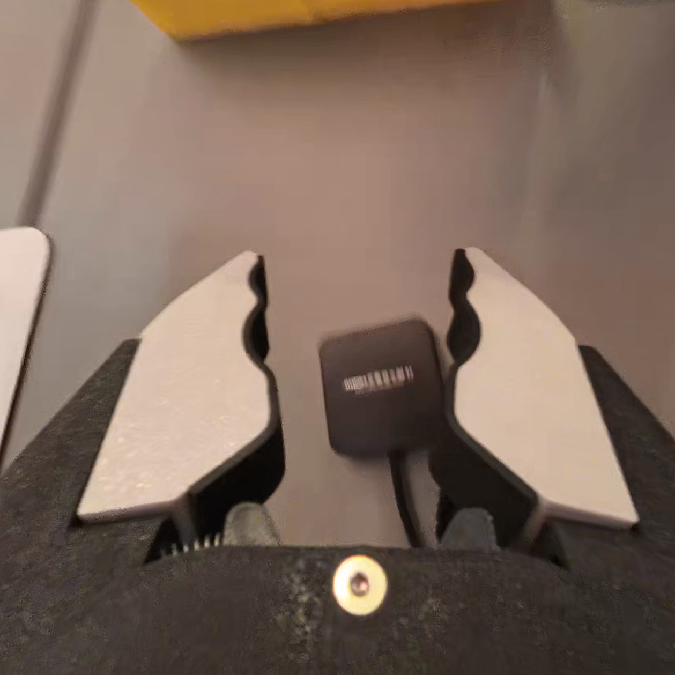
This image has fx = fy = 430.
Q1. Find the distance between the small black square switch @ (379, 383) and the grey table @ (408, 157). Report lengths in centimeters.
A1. 13.5 centimeters

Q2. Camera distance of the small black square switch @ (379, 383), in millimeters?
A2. 221 millimeters

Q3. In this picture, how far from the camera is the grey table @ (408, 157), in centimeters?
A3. 24.6 centimeters

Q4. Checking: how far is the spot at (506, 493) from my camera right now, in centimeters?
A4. 6.6 centimeters

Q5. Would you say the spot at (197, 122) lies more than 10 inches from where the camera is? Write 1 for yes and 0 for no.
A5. 1

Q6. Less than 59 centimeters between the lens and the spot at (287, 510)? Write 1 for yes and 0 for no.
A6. 1

